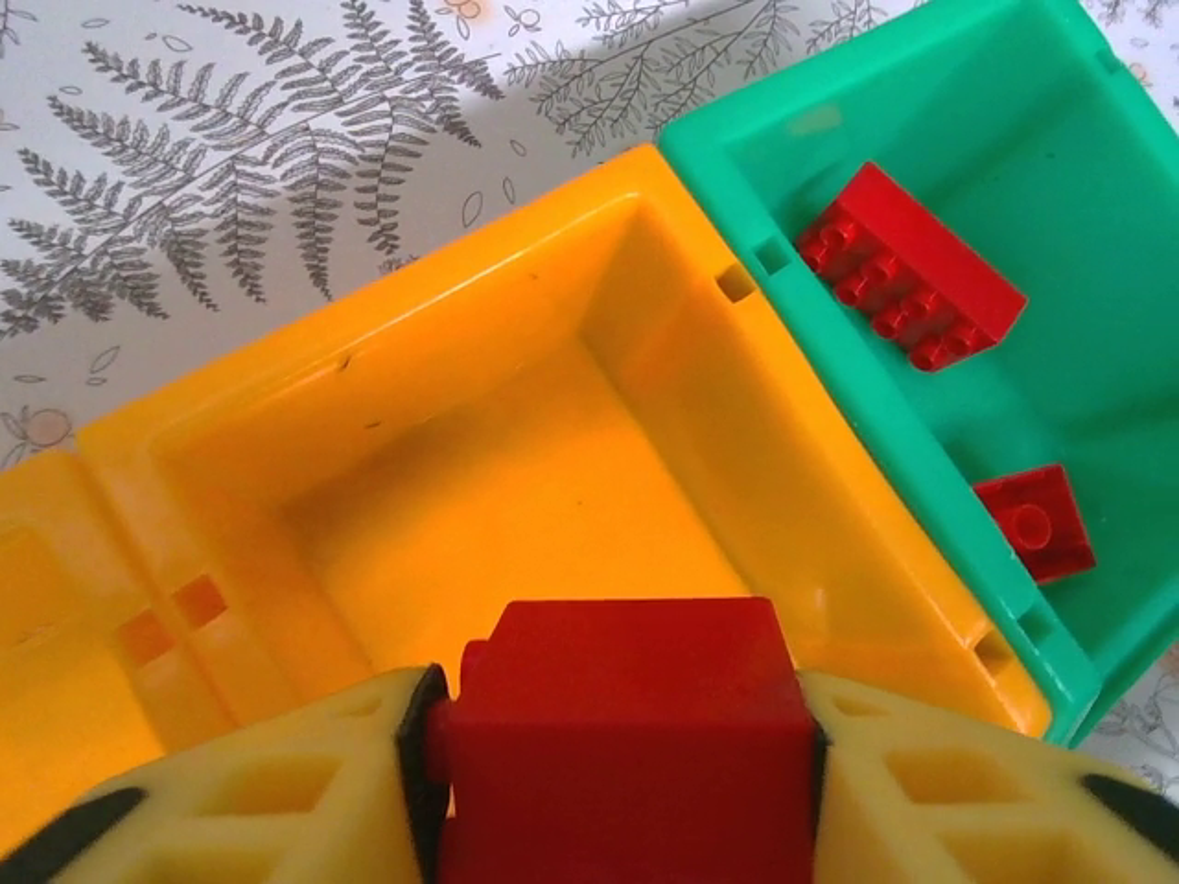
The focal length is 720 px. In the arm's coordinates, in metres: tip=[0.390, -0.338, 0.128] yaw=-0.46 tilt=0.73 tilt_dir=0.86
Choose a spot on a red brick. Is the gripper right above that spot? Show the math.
Red brick: at (623, 700)
Going straight down, the gripper lands at: (609, 705)
Gap right in the image ≈ -0.004 m
Gap up in the image ≈ 0.003 m
Image right, in the arm's axes = (cos(yaw), sin(yaw)) = (cos(-0.46), sin(-0.46)) = (0.896, -0.444)
Image up, in the arm's axes = (-sin(yaw), cos(yaw)) = (0.444, 0.896)
Move = gap right * image right + gap up * image up = -0.004 * (0.896, -0.444) + 0.003 * (0.444, 0.896) = (-0.002, 0.004) m
Goal = tip + move = (0.390, -0.338) + (-0.002, 0.004) = (0.388, -0.334) m
Distance to move = sqrt((-0.002)^2 + 0.004^2) = 0.004 m
Lined up (within 0.02 m)? 0.004 < 0.02, so yes
